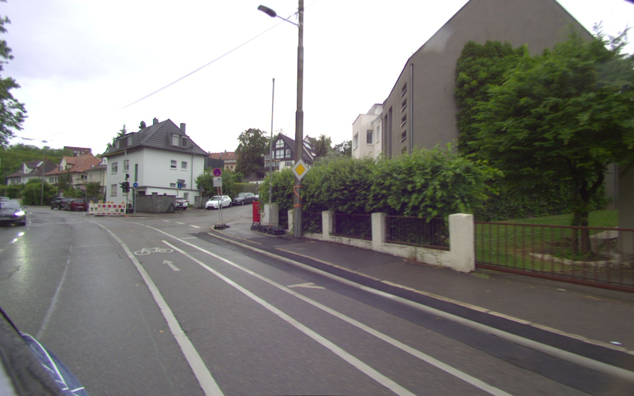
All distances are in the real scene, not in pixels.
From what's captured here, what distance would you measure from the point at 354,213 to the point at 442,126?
8.88 m

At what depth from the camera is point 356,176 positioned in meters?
9.37

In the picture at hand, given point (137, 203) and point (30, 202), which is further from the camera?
point (30, 202)

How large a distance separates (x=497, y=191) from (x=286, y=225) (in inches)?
324

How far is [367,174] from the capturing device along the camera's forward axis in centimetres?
950

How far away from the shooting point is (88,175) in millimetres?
69874

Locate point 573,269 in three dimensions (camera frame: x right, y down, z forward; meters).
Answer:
(6.40, 1.72, 8.06)

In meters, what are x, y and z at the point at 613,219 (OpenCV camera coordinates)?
(11.42, 0.83, 12.48)

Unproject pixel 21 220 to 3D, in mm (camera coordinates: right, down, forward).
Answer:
(-16480, 1286, 18662)

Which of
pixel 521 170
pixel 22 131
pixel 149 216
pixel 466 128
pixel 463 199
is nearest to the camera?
pixel 463 199

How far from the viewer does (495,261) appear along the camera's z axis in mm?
8221

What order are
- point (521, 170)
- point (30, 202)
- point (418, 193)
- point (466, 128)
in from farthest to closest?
point (30, 202)
point (466, 128)
point (521, 170)
point (418, 193)

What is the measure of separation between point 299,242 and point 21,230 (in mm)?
15040

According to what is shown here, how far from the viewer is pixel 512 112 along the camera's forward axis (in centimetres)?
914

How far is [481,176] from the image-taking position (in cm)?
766

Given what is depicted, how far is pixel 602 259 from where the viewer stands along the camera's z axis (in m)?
8.65

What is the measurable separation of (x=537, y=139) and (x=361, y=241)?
5.57 m

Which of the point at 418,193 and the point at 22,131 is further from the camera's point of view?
the point at 22,131

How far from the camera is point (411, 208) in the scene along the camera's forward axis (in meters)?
8.78

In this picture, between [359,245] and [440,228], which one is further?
[359,245]

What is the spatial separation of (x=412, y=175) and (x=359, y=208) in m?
2.23

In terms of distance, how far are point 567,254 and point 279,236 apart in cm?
874

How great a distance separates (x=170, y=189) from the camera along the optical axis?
42.0m
